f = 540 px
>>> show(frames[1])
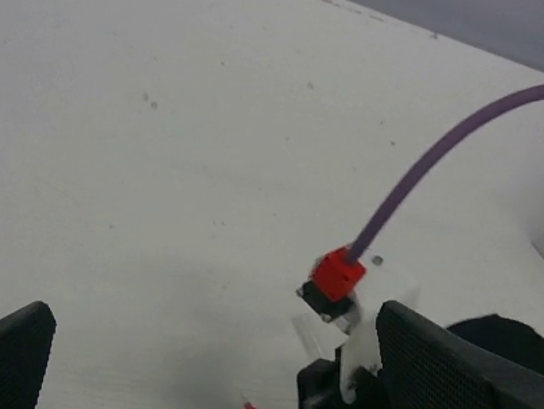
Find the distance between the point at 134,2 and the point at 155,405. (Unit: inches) 15.5 inches.
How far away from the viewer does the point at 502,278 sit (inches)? 22.5 inches.
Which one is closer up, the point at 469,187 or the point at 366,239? The point at 366,239.
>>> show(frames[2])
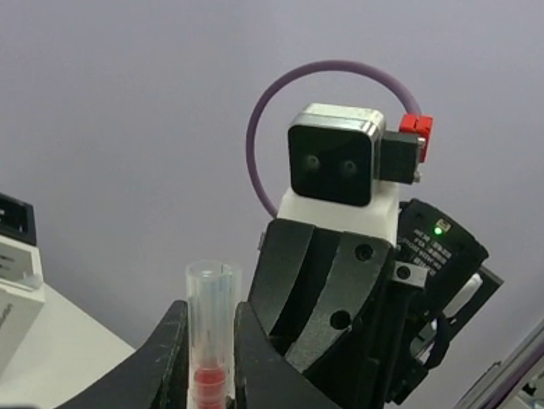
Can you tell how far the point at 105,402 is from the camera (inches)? 3.1 inches.
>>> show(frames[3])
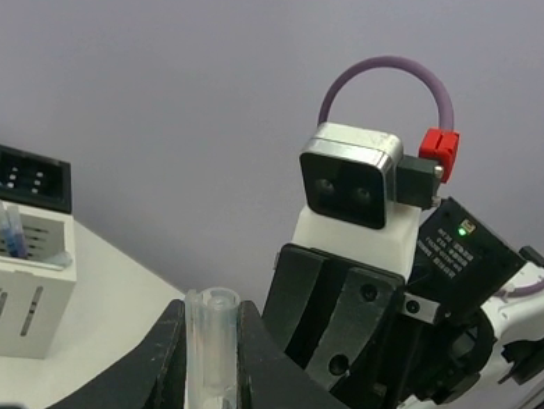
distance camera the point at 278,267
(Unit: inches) 9.8 inches.
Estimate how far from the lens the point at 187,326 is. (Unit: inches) 5.2 inches.
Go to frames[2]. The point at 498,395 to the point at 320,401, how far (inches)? 31.3 inches.
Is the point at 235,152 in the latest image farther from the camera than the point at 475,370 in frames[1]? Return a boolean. True
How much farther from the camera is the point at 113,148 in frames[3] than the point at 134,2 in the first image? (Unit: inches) 10.4 inches.
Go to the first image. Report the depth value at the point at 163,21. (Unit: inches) 21.8 inches.
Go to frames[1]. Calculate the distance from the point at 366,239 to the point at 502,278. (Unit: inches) 14.8 inches.
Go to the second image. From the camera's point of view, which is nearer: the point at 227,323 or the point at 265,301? The point at 227,323.
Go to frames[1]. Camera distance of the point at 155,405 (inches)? 14.5 inches.
